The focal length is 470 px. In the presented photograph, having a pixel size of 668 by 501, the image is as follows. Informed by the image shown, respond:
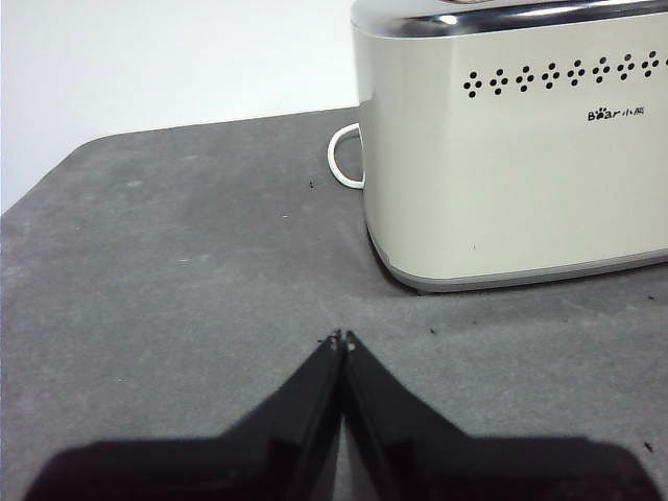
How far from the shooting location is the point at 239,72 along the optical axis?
71.6 centimetres

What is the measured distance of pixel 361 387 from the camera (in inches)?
3.82

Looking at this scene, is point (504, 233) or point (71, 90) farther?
point (71, 90)

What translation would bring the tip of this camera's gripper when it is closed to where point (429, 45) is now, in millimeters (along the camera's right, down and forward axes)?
(43, -128, 100)

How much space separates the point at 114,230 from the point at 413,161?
33.3 centimetres

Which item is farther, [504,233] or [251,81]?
[251,81]

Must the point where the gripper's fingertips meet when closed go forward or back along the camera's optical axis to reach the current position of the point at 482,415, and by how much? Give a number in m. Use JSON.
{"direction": "forward", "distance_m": 0.115}

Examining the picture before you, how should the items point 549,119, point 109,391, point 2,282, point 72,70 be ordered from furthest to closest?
1. point 72,70
2. point 2,282
3. point 109,391
4. point 549,119

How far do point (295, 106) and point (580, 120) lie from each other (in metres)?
0.558

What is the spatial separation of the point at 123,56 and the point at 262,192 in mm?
364

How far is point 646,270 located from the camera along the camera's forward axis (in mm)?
332

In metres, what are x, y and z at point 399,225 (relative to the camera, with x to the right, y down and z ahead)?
(0.037, -0.016, 0.303)

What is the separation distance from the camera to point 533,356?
27.8cm

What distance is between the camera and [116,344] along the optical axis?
326mm

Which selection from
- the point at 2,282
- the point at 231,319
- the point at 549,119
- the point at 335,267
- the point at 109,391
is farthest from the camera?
the point at 2,282

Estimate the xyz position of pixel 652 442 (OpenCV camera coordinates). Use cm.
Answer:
(14.8, 9.1, 22.6)

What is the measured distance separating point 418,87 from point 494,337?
156mm

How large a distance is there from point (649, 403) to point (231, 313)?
0.258m

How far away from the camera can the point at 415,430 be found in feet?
0.264

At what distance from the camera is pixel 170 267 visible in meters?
0.400

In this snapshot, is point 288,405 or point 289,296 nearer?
point 288,405

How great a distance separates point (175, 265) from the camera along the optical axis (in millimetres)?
403

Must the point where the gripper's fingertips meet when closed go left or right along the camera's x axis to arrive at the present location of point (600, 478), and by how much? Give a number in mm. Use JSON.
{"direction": "right", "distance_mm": 29}

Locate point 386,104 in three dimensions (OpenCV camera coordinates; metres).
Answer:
(0.025, -0.082, 0.266)

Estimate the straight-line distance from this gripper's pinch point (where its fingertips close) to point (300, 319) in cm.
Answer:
19.7

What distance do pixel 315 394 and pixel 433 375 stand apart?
193 mm

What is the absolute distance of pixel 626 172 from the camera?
277 millimetres
